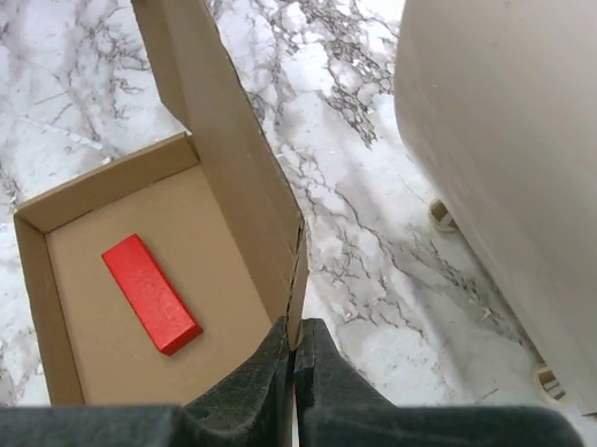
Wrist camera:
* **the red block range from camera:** 28.9 centimeters
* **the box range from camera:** 33.3 centimeters
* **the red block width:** 2.7 centimeters
